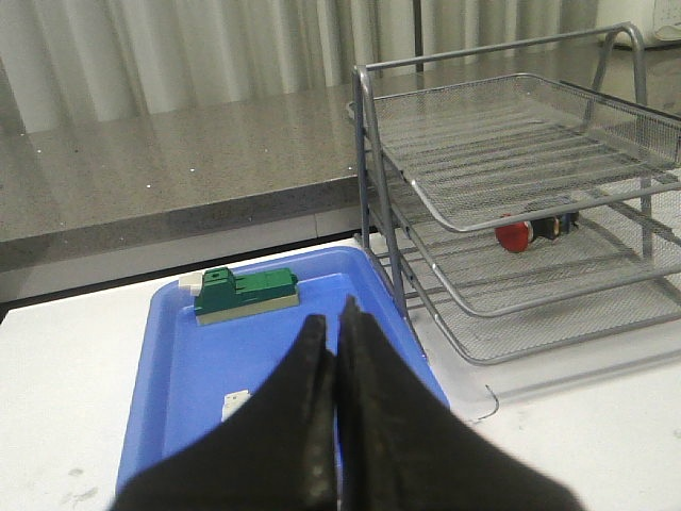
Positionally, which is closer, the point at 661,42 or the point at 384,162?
the point at 384,162

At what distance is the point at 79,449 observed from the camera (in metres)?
0.46

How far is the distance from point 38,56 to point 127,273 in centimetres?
67.7

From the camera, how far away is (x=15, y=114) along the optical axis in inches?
45.48

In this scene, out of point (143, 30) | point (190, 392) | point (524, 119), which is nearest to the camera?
point (190, 392)

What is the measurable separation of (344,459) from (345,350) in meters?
0.02

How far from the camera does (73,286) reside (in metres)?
0.70

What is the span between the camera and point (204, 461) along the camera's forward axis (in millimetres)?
64

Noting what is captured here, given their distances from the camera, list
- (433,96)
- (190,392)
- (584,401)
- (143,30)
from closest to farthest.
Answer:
(584,401), (190,392), (433,96), (143,30)

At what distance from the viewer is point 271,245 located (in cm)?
73.6

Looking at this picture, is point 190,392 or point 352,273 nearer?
point 190,392

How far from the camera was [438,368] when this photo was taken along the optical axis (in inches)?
19.61

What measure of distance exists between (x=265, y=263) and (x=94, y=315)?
0.22 meters

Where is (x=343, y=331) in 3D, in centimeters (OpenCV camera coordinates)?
(0.0, 2.2, 11.3)

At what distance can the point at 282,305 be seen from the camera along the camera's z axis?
609 millimetres

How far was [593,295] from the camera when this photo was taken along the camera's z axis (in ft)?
1.83

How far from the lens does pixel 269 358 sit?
0.54 meters

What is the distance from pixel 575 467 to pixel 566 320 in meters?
0.17

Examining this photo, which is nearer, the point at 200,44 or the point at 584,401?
the point at 584,401

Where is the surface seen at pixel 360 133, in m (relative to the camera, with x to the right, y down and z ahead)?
(0.021, -0.108, 0.575)

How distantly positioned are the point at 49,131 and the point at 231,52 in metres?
0.43

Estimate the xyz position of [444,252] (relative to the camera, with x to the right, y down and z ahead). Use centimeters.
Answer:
(13.1, 2.6, 66.2)

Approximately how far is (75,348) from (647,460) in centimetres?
56.7
